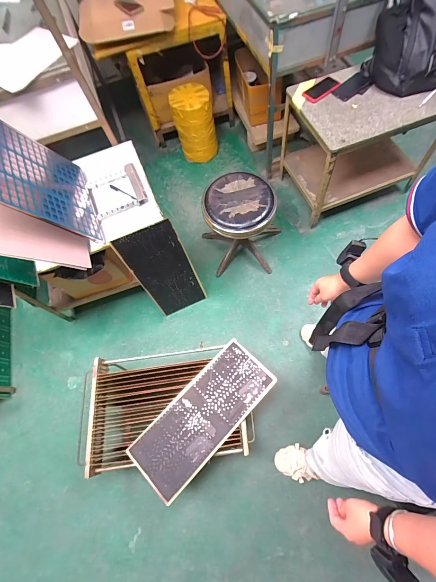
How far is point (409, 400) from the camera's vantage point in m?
0.228

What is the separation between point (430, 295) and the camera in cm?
21.3

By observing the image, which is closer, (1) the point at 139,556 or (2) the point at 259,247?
(1) the point at 139,556

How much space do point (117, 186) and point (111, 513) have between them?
4.109 feet

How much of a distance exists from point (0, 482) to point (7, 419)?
0.237m

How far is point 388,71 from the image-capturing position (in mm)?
1047

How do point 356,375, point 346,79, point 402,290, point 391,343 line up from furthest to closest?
point 346,79 → point 356,375 → point 391,343 → point 402,290

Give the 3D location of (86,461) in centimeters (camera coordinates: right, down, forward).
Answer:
(-44.8, 58.8, 100.5)

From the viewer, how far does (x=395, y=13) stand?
1.011 m

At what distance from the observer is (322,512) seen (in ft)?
3.276

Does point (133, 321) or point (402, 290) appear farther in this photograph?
point (133, 321)

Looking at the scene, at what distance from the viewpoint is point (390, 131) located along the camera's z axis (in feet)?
3.430

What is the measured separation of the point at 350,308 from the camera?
1.425ft

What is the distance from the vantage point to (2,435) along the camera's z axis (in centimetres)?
125.8

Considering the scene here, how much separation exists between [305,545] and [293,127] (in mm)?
1949

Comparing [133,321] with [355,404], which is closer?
[355,404]

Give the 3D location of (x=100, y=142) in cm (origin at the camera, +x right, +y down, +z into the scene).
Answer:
(-45.2, -57.8, 114.9)

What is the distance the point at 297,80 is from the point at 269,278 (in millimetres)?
891

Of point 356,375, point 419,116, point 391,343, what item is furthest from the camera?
point 419,116

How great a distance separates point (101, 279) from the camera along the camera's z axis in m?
1.248

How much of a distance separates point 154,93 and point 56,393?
1.561 meters

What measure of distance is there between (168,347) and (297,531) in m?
0.880

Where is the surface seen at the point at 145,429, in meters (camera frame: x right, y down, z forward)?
(-0.249, 0.486, 1.008)
